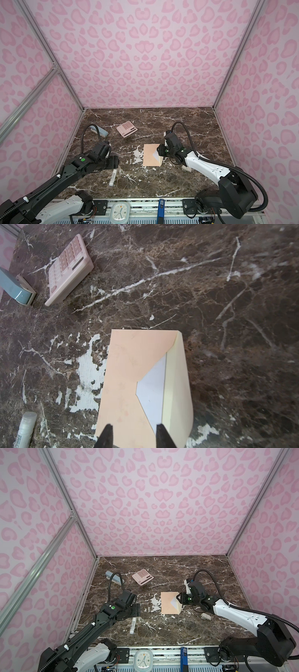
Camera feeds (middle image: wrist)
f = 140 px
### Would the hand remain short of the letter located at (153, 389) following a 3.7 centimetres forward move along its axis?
Yes

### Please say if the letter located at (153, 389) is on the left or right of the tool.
Right

